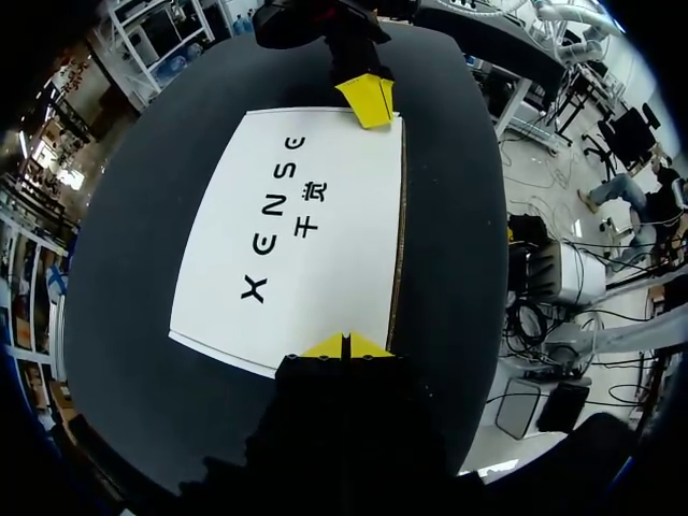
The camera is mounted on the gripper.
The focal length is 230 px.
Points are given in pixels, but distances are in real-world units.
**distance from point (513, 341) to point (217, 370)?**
Around 0.995 m.

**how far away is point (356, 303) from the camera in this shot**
Around 0.120 m.

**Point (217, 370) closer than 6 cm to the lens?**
no

